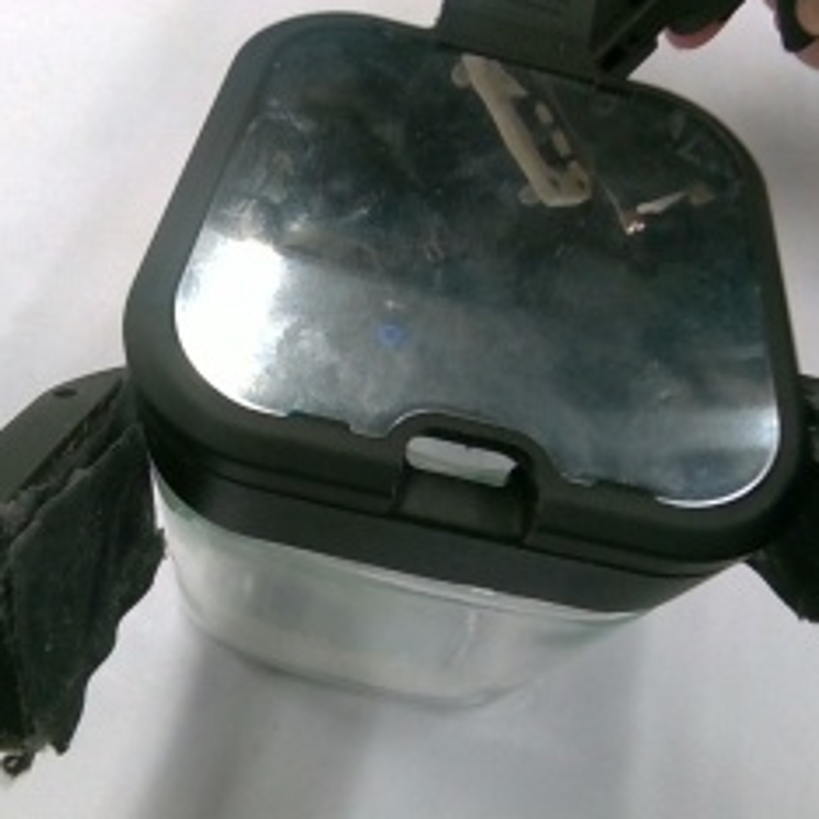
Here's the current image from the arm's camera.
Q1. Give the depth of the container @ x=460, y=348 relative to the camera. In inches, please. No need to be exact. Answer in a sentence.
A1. The z-distance from the camera to the container @ x=460, y=348 is 3 inches.

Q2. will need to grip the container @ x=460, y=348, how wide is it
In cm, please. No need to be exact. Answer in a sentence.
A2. The width across the container @ x=460, y=348 works out to 7 centimetres.

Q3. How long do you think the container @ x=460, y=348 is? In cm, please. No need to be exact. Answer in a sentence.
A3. The overall length of the container @ x=460, y=348 works out to 10 centimetres.

